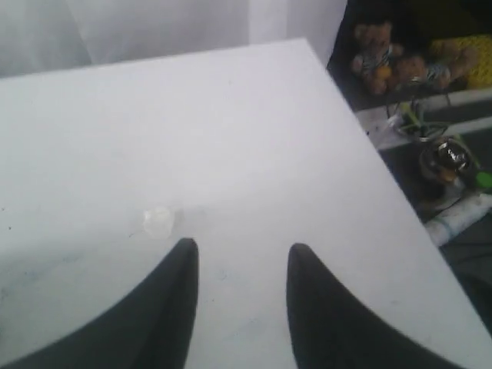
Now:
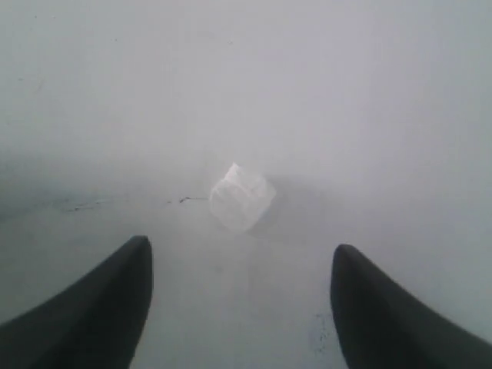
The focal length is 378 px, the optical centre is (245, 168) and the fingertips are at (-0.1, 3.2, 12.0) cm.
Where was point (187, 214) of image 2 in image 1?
[135, 241]
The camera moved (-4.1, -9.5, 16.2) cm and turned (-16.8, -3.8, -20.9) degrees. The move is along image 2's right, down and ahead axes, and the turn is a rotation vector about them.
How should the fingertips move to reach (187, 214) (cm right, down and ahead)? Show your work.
In image 1: (135, 241)
Lens distortion: small
With the camera's turn undone = (135, 241) rotated by (16.8, 3.8, 20.9) degrees = (163, 92)
Parallax in y = 92 − 214 = -122 px
Pixels from centre = 92 − 168 = -76 px
Depth = (focal length × move down − pixels from centre × move ahead) ÷ parallax = (378 × (-9.5) − (-76) × 16.2) ÷ (-122) = (-3591 − (-1231.2)) ÷ (-122) = -2359.8 ÷ (-122) = 19.3 cm
Right of the camera = (x − centre x) × depth ÷ focal length = (187 − 245) × 19.3 ÷ 378 = -3.0 cm
Down from the camera = (y − centre y) × depth ÷ focal length = (214 − 168) × 19.3 ÷ 378 = 2.3 cm
Offset = (right, down, depth) − fingertips = (-3.0, 2.3, 19.3) − (-0.1, 3.2, 12.0) = (-2.9, -0.9, 7.3) cm
Between the fingers? no
